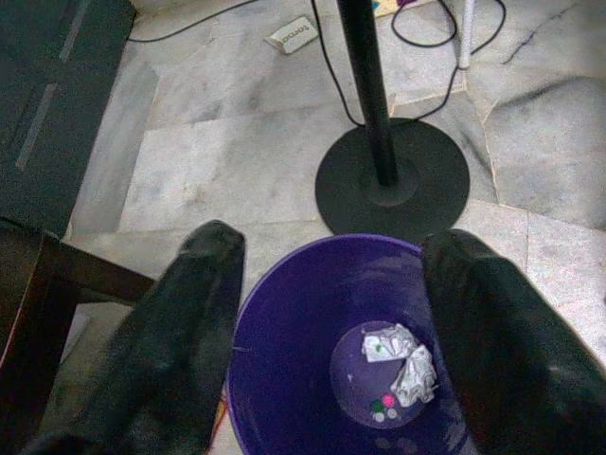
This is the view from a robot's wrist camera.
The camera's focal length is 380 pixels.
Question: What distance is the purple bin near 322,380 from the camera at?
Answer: 0.606 metres

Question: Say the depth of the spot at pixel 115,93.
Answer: 1.075 metres

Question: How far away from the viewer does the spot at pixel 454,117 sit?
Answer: 0.766 metres

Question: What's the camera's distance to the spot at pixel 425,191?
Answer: 0.708 metres

